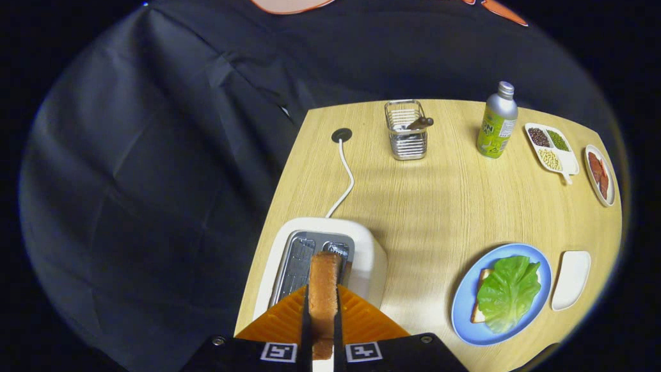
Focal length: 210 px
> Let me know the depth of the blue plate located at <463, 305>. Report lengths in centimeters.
About 22.6cm.
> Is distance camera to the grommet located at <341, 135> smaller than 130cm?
Yes.
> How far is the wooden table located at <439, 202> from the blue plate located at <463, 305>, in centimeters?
About 21.8cm.
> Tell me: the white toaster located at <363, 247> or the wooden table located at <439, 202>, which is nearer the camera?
The white toaster.
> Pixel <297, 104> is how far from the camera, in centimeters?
About 87.1cm.
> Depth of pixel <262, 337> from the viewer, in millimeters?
About 66mm.
